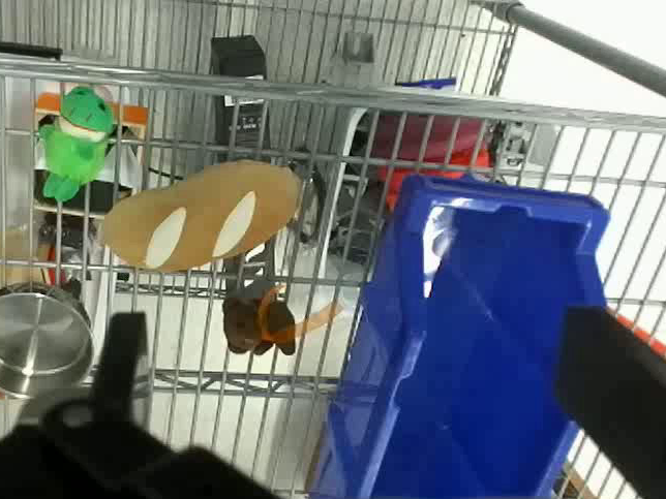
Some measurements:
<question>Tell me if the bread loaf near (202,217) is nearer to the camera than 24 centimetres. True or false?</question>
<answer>false</answer>
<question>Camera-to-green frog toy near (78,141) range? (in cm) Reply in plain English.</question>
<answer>Its depth is about 47.1 centimetres.</answer>
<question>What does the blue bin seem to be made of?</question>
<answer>The blue bin seems to be made of plastic.</answer>
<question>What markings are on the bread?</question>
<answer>two pale slanted ovals</answer>
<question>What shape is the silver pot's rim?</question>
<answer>The silver pot's rim is round.</answer>
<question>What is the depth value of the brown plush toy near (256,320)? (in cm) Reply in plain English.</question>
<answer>62.9 centimetres from the camera.</answer>
